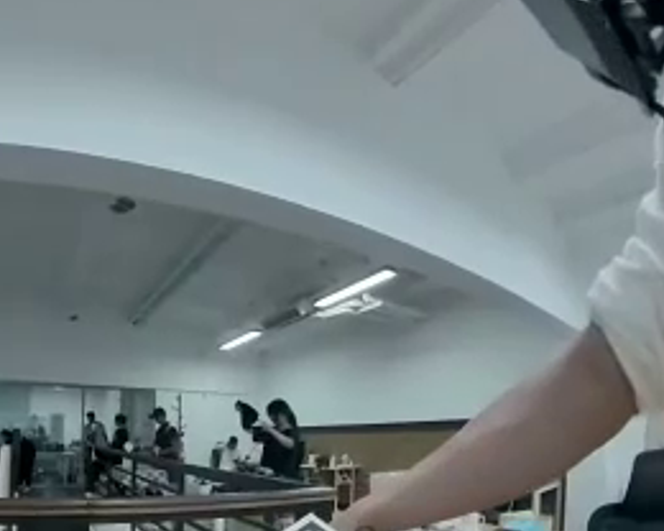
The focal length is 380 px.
Euclidean the spot at <49, 396>–the spot at <305, 246> (centimeters): 431
camera range to the spot at <305, 246> (centimeters): 502
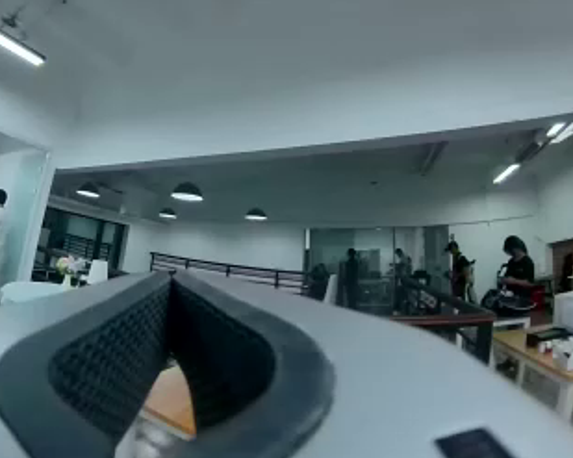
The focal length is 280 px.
Euclidean the spot at <50, 156>–the spot at <319, 25> (centimeters): 391
camera range to the spot at <32, 162> (centimeters): 296
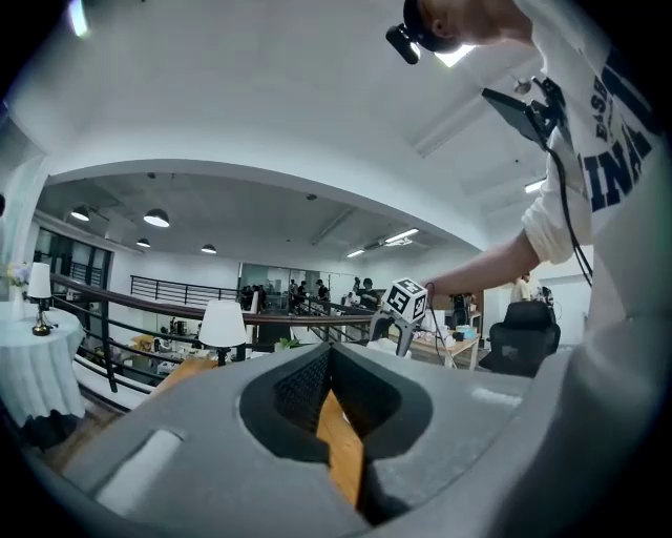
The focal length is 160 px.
Euclidean the spot at <418, 270>–the spot at <395, 268> (centimeters): 95
camera range to the spot at <377, 133> (centimeters): 186
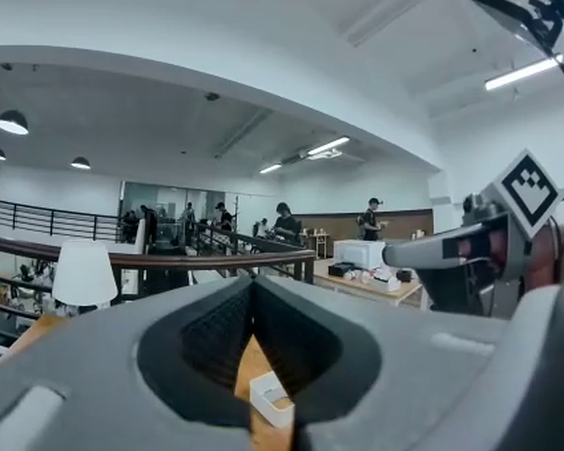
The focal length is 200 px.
Euclidean the spot at <184, 64>–the spot at <205, 109> (centimeters): 325
camera range to the spot at <311, 61> (centimeters): 157
